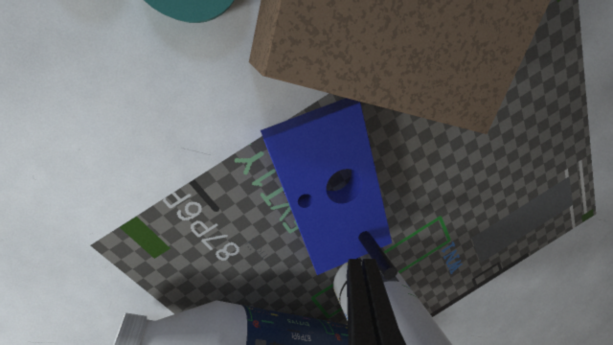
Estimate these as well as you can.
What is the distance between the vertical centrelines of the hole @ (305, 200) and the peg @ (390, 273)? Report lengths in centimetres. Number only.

6

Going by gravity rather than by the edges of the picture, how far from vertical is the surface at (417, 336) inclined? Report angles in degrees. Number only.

0

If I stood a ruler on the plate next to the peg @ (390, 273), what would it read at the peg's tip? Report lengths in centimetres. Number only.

4

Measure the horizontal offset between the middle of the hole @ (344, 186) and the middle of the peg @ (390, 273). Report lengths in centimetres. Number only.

5

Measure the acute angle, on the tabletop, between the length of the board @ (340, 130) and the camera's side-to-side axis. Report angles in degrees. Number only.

73

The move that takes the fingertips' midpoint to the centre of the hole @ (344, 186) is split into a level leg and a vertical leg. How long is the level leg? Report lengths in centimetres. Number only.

2

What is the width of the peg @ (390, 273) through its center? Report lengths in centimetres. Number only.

1

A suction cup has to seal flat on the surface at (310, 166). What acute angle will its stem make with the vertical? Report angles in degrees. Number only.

0

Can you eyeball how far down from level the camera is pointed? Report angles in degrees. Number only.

63

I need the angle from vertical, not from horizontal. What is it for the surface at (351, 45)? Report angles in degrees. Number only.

90

